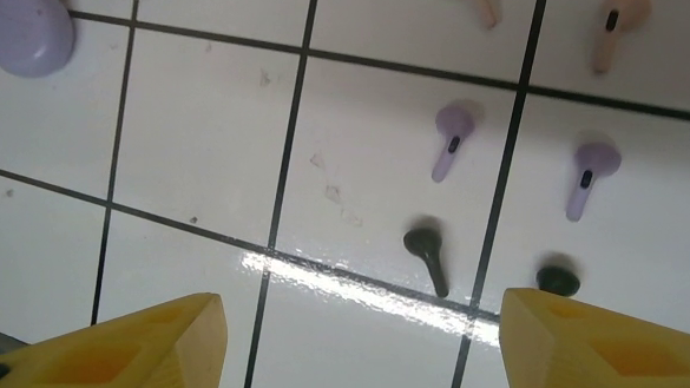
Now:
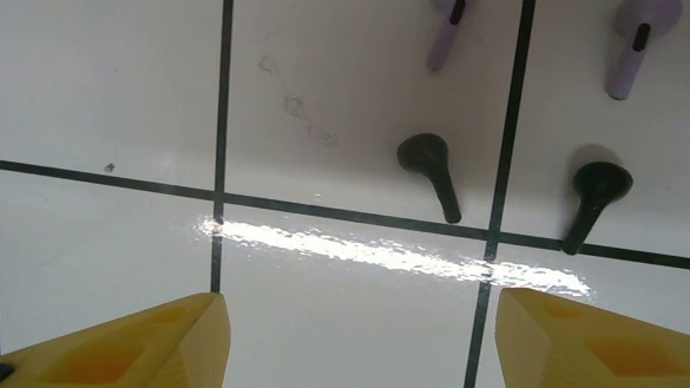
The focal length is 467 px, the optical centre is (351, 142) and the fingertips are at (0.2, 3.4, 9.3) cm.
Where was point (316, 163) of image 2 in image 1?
[345, 237]
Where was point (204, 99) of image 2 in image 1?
[268, 179]
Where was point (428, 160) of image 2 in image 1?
[426, 249]
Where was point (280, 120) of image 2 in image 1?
[321, 202]
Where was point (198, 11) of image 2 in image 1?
[272, 116]
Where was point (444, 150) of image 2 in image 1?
[439, 242]
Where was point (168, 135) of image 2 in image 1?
[238, 201]
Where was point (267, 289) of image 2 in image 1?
[297, 326]
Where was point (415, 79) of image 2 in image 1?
[422, 187]
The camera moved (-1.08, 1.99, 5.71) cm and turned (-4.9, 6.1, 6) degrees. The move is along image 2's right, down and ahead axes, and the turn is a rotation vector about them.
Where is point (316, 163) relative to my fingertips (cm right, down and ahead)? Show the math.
Same point in image 1: (345, 237)
Lens distortion: small
Without the rotation = (345, 237) rotated by (4.9, -6.1, -6) degrees = (303, 199)
Disparity in y = 199 - 163 = 36 px
Pixels from centre = 199 - 142 = 57 px
Depth = (focal length · move down - pixels from centre · move ahead) / disparity = (467 · 1.99 - 57 · 5.71) / 36 = (929.33 - 325.47) / 36 = 603.86 / 36 = 16.8 cm
Right of the camera = (x - centre x) · depth / focal length = (316 - 351) · 16.8 / 467 = -1.3 cm
Down from the camera = (y - centre y) · depth / focal length = (163 - 142) · 16.8 / 467 = 0.8 cm
Offset = (right, down, depth) - fingertips = (-1.3, 0.8, 16.8) - (0.2, 3.4, 9.3) = (-1.5, -2.6, 7.5) cm
Is that point where the fingertips would close? no
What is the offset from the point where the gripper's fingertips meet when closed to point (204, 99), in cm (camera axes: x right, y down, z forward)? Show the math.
Same point in image 1: (268, 179)
Lens distortion: small
Without the rotation = (268, 179) rotated by (4.9, -6.1, -6) degrees = (218, 151)
Disparity in y = 151 - 99 = 52 px
Pixels from centre = 151 - 142 = 9 px
Depth = (focal length · move down - pixels from centre · move ahead) / disparity = (467 · 1.99 - 9 · 5.71) / 52 = (929.33 - 51.39) / 52 = 877.94 / 52 = 16.9 cm
Right of the camera = (x - centre x) · depth / focal length = (204 - 351) · 16.9 / 467 = -5.3 cm
Down from the camera = (y - centre y) · depth / focal length = (99 - 142) · 16.9 / 467 = -1.6 cm
Offset = (right, down, depth) - fingertips = (-5.3, -1.6, 16.9) - (0.2, 3.4, 9.3) = (-5.5, -5.0, 7.6) cm
Is that point where the fingertips would close? no
